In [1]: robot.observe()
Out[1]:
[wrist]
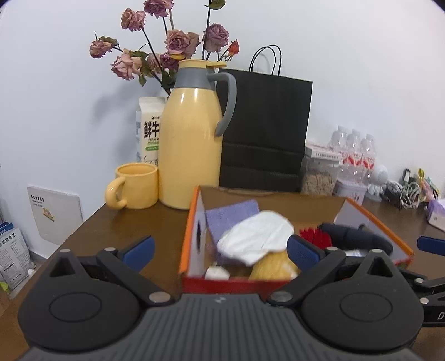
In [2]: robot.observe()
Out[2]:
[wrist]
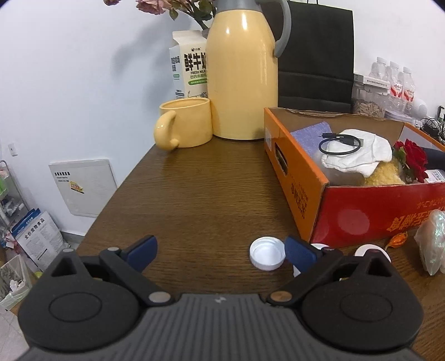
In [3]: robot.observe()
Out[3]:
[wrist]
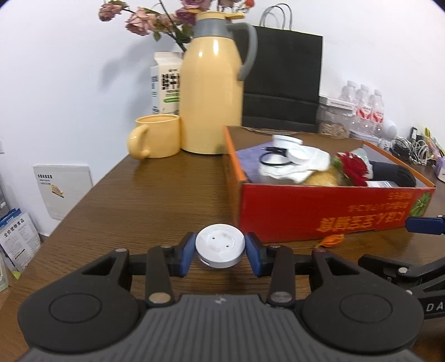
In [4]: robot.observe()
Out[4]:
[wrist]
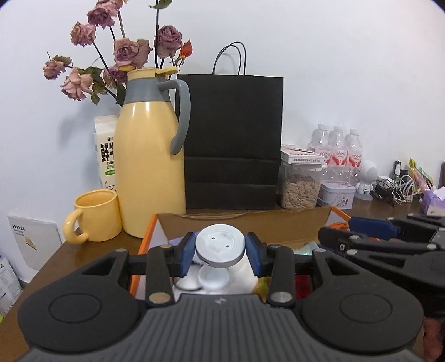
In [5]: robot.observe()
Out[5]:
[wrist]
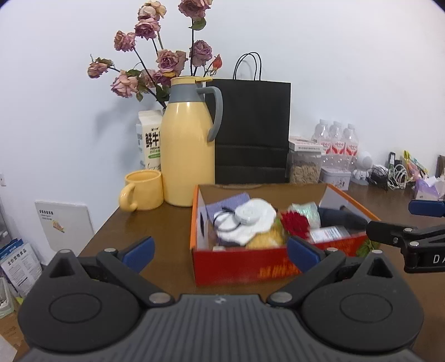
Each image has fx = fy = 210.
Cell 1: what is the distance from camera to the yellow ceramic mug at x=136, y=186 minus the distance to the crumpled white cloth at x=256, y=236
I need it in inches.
5.8 inches
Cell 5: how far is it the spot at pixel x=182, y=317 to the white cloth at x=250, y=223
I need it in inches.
10.5 inches
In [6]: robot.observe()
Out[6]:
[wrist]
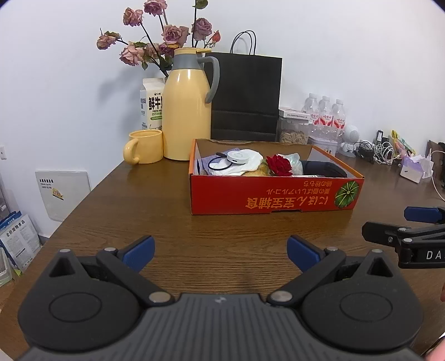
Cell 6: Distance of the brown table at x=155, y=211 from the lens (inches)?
13.2 inches
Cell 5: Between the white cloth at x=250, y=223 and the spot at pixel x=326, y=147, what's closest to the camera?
the white cloth at x=250, y=223
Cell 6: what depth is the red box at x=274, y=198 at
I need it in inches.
12.9 inches
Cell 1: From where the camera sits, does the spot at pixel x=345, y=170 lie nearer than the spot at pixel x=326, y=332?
nope
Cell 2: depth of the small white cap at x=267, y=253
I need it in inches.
6.2 inches
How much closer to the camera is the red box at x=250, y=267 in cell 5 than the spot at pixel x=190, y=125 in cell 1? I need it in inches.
4.8 inches
